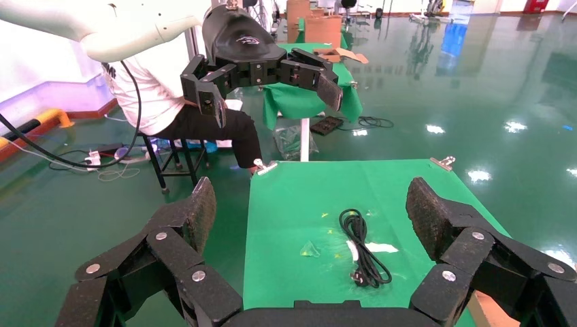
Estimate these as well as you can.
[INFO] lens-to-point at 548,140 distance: 2.1 m.
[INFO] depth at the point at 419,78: 3.1 m.
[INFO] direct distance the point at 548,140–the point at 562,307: 2.6 m.
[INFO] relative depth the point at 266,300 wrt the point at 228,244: -0.8 m.
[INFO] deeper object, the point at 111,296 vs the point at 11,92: The point at 11,92.
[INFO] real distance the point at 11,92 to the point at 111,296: 2.8 m.
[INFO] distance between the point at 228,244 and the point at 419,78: 2.7 m.
